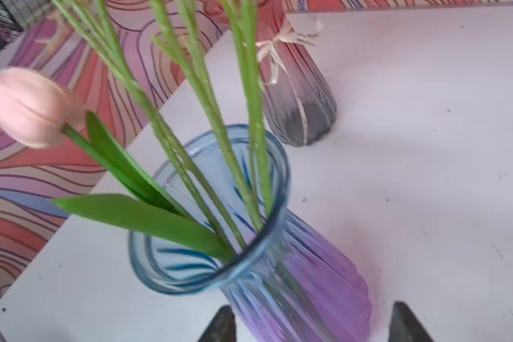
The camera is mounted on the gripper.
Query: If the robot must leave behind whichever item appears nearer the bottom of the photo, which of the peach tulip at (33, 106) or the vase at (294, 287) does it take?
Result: The peach tulip.
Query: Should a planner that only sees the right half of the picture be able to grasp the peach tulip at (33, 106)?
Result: No.
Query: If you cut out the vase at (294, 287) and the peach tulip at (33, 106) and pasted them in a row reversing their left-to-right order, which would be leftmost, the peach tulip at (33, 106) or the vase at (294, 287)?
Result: The vase.
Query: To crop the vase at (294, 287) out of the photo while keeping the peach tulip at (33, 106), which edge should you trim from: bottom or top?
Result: Bottom.
